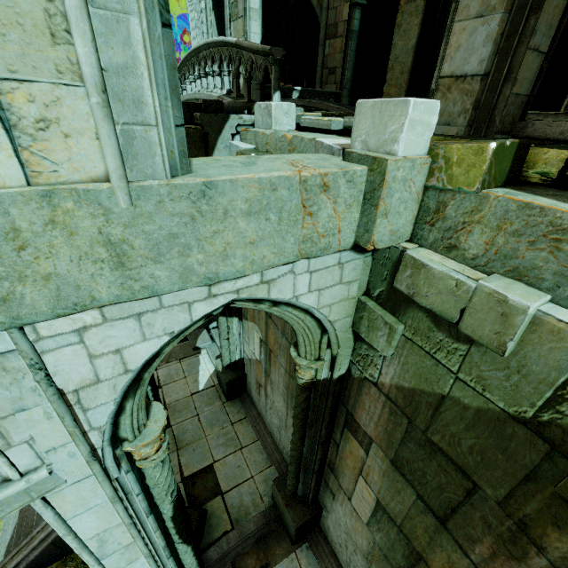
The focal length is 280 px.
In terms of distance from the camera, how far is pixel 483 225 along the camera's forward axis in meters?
2.24

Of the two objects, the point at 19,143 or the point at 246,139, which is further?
the point at 246,139

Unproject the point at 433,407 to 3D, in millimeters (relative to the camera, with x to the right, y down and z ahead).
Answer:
(1515, 1254, 2877)

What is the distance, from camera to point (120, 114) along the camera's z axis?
145 cm

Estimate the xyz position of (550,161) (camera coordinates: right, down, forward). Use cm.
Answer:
(212, -97, 226)

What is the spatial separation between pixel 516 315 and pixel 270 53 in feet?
21.1

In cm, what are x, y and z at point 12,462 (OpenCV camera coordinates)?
(-197, 130, 206)

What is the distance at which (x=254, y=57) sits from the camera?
249 inches

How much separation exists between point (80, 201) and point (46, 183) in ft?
0.52

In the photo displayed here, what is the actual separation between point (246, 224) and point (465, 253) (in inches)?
72.8

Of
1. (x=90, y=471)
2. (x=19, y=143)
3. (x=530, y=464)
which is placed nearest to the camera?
(x=19, y=143)

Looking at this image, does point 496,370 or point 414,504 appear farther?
point 414,504

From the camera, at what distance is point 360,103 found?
2.49 metres

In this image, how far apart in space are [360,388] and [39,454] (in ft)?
11.1

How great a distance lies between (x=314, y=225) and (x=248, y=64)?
6.34m

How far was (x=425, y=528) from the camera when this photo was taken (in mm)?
3395

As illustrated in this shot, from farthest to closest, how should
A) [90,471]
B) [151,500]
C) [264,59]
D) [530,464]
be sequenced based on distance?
[264,59]
[151,500]
[90,471]
[530,464]

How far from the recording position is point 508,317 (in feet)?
6.52

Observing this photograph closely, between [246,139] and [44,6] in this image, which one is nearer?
[44,6]

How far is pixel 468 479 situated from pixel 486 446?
514 mm

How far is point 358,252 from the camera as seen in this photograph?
2916 mm

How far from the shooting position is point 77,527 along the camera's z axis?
2746 mm

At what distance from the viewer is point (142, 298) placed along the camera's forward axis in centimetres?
195
